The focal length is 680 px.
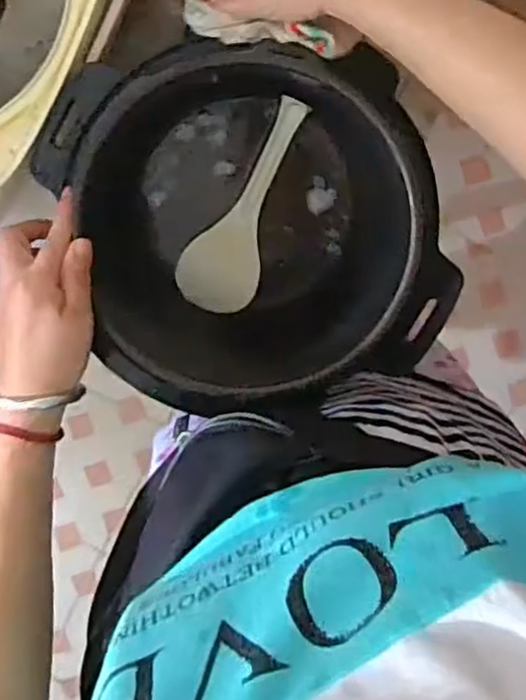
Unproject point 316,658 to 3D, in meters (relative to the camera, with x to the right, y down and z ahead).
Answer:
(0.019, 0.109, 0.283)

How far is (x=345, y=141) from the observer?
1.804 feet

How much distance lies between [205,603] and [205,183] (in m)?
0.351

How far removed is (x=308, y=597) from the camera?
0.303m

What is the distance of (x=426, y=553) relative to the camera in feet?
0.977

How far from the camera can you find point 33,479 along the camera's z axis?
44.1 centimetres

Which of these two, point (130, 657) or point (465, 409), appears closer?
point (130, 657)

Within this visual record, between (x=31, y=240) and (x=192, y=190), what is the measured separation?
0.525 feet

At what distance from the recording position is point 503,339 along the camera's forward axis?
1410 millimetres

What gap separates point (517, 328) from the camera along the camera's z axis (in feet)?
4.547

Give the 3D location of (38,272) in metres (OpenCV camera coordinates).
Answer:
(-0.145, -0.053, 0.435)

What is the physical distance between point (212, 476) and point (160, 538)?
4.9cm

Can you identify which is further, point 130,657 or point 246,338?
point 246,338

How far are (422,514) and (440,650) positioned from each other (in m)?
0.069

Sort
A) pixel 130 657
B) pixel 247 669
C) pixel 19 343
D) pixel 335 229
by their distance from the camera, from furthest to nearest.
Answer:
pixel 335 229 > pixel 19 343 > pixel 130 657 > pixel 247 669

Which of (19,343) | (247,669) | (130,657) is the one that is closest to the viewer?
(247,669)

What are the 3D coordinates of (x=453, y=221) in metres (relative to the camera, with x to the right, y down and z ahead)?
(0.373, -0.260, 1.308)

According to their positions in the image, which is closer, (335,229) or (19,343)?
(19,343)

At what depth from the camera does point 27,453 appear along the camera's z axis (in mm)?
435

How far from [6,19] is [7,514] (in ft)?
1.361

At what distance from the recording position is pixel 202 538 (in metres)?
0.399

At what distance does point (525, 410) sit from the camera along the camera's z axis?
1460 mm

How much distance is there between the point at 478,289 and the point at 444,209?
0.183 metres
